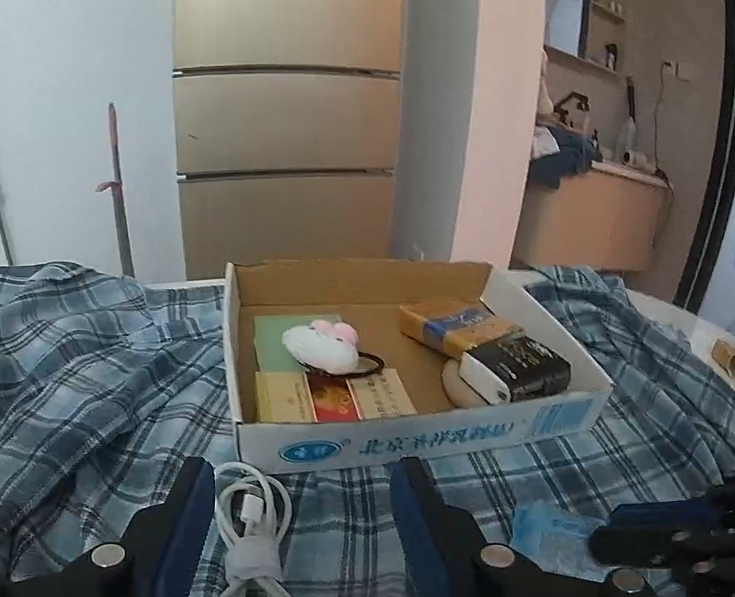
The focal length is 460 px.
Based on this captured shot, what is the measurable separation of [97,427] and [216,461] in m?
0.069

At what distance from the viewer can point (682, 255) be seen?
168.8cm

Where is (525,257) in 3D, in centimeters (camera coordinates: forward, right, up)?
(155.2, 56.1, 15.2)

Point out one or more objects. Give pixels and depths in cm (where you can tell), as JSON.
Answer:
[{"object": "coiled white cable", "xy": [258, 577]}, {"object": "cardboard box", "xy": [421, 434], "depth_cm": 23.4}, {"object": "white plush toy", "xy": [321, 346], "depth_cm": 25.5}, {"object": "blue plaid shirt", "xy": [20, 412], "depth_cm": 20.4}]

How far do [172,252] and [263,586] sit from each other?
1.533 meters

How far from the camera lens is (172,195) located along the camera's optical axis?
4.671 ft

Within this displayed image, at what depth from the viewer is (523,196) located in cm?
146.9

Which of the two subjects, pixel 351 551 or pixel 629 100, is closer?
pixel 351 551

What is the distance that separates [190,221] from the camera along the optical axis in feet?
3.300

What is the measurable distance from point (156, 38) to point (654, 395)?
1.530m

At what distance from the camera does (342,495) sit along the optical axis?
0.217 metres

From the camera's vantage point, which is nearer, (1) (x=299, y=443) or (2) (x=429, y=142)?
(1) (x=299, y=443)

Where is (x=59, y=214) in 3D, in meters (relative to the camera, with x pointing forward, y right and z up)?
(1.293, -1.037, 0.321)

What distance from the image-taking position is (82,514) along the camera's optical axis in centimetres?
16.1

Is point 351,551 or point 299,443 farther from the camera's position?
point 299,443

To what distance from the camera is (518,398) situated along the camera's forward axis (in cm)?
25.5

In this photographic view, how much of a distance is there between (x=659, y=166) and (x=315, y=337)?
2082 mm

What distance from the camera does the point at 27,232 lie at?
1.264m
